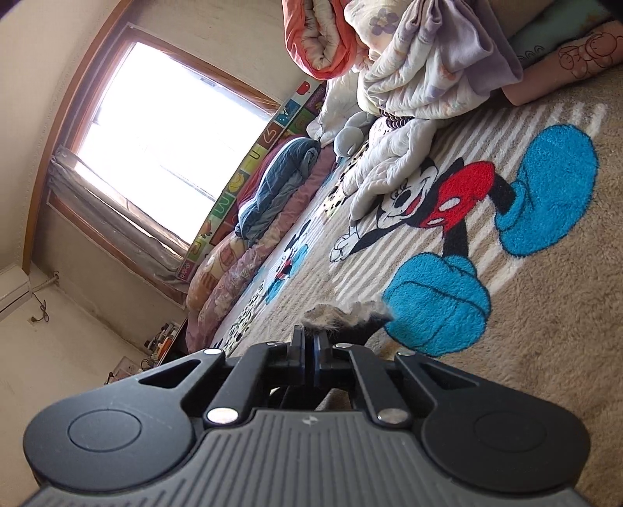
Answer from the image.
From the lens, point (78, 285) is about 198 cm away.
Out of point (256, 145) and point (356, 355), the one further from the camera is point (256, 145).
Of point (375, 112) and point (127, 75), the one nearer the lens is point (375, 112).
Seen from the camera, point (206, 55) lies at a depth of 139 cm.
